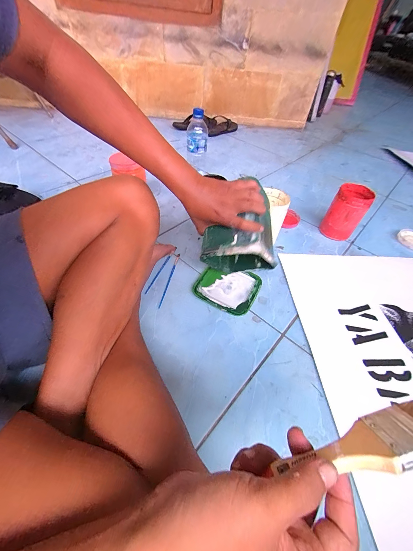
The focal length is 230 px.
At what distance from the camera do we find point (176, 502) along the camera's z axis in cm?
13.5

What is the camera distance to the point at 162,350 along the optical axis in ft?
1.399

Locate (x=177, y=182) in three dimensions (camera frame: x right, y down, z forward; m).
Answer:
(-0.047, -0.151, 0.379)

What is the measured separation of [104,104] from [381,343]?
0.614m

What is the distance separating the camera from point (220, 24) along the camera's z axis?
1038 millimetres

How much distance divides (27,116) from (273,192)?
1.315 meters

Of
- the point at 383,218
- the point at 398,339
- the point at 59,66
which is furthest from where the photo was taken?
the point at 383,218

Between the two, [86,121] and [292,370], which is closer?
[86,121]

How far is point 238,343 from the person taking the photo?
0.444 meters

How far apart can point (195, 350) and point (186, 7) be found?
143.9 cm

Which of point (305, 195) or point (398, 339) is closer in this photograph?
point (398, 339)

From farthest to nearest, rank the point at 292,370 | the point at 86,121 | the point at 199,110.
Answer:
the point at 199,110
the point at 292,370
the point at 86,121

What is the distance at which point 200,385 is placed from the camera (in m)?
0.390

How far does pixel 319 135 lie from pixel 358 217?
3.058 feet

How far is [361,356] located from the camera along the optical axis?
0.440 meters

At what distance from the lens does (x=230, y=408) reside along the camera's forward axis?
1.218ft

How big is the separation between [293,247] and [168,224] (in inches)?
14.05

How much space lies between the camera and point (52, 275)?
1.126 ft

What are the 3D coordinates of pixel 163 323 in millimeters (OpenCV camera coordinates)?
(-86, 95, 461)

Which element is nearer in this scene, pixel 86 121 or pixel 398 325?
pixel 86 121

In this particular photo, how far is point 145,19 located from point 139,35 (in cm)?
6.0

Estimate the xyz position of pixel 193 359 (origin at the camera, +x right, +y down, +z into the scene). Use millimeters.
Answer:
(-23, 151, 418)

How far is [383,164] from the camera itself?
1.049 meters
